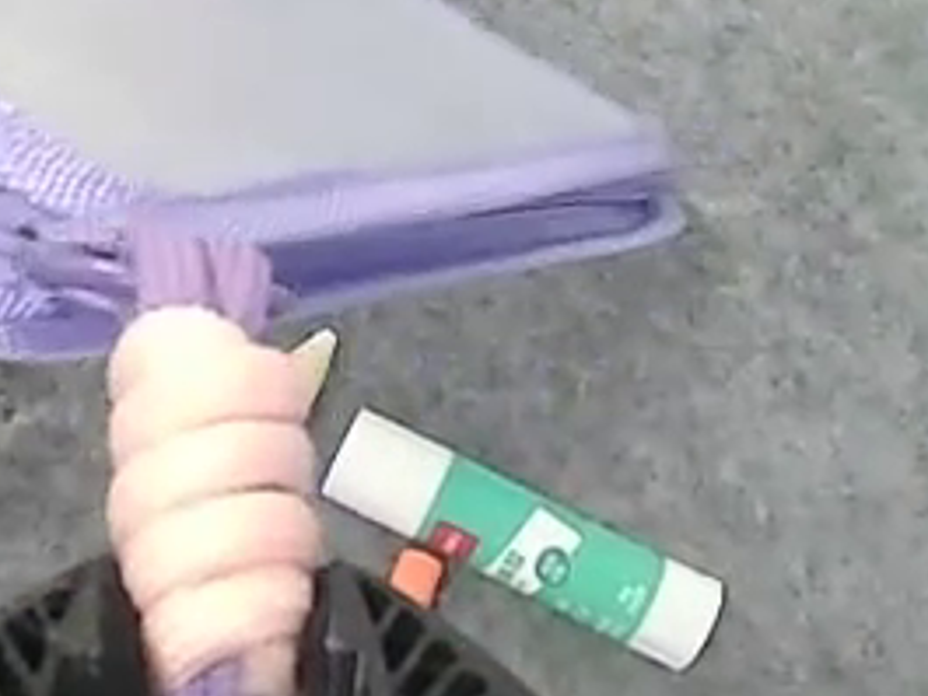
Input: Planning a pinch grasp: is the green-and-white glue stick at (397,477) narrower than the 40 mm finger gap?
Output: Yes.
